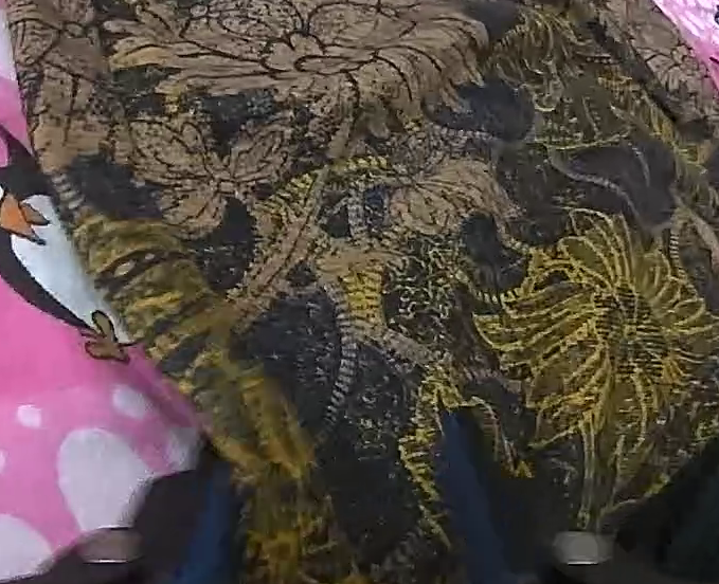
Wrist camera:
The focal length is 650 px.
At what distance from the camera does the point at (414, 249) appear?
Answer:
6 inches.
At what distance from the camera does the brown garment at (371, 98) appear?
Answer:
7 inches.
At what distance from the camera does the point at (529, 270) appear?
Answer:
7 inches.
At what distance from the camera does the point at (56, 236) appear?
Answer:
5 inches.
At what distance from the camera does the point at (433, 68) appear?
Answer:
8 inches.
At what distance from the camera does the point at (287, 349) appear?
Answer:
5 inches.
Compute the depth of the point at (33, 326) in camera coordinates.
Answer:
4 inches.
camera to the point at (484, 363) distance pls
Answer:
6 inches.
